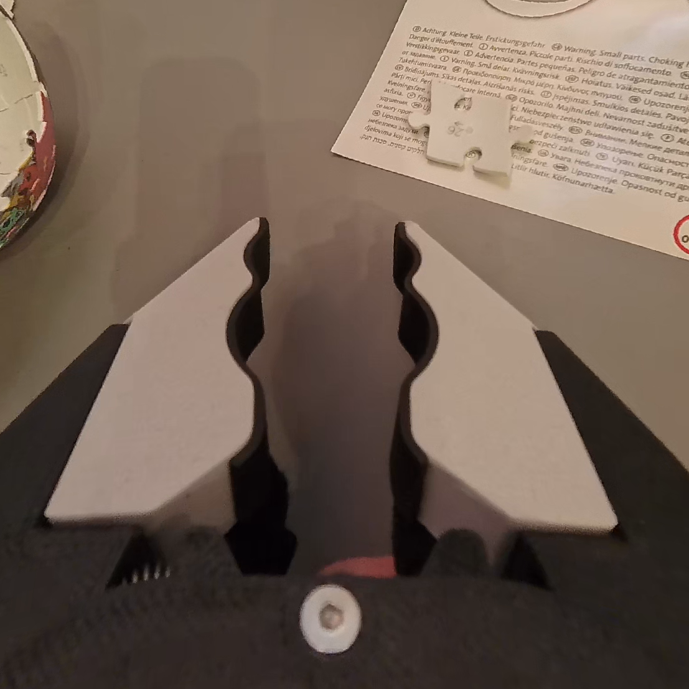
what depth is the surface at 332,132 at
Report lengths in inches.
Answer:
6.7 inches.
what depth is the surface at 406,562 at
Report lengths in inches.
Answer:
5.6 inches.
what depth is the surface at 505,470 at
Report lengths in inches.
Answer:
2.9 inches.
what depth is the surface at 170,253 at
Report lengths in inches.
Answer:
7.2 inches.
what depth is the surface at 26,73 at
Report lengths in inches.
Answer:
7.4 inches.
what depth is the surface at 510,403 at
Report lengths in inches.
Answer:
3.2 inches.
